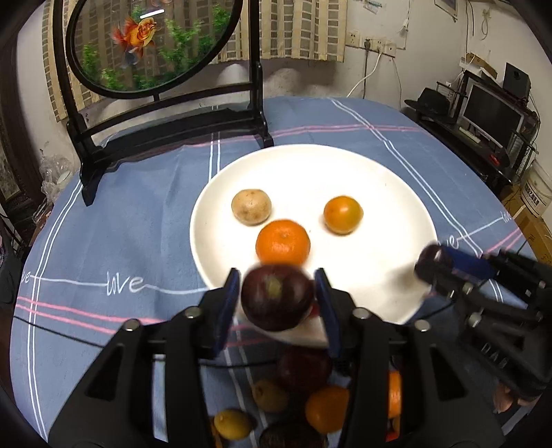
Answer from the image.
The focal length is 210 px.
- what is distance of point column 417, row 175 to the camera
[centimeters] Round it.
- 28 centimeters
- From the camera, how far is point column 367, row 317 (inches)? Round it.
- 3 inches
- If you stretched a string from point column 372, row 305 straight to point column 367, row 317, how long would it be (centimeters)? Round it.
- 11 centimeters
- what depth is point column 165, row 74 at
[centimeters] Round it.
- 24 centimeters
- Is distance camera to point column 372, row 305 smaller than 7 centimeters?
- Nope
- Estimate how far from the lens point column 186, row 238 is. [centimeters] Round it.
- 21 centimeters
